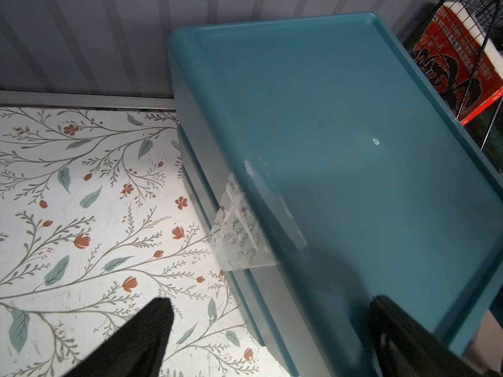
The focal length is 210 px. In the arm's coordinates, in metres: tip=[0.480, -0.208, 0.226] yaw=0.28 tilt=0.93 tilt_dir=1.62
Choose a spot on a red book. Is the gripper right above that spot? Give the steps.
Red book: pixel (448, 46)
Spot straight below the gripper: (221, 296)
Gap right in the image ≈ 0.269 m
Gap up in the image ≈ 0.294 m
Image right, in the arm's axes = (cos(yaw), sin(yaw)) = (cos(0.28), sin(0.28)) = (0.961, 0.276)
Image up, in the arm's axes = (-sin(yaw), cos(yaw)) = (-0.276, 0.961)
Move = gap right × image right + gap up × image up = 0.269 × (0.961, 0.276) + 0.294 × (-0.276, 0.961) = (0.177, 0.357) m
New position = tip + move = (0.480, -0.208) + (0.177, 0.357) = (0.657, 0.149) m
Distance to move = √(0.177² + 0.357²) = 0.398 m
Lined up (within 0.02 m)? 0.398 ≥ 0.02, so no
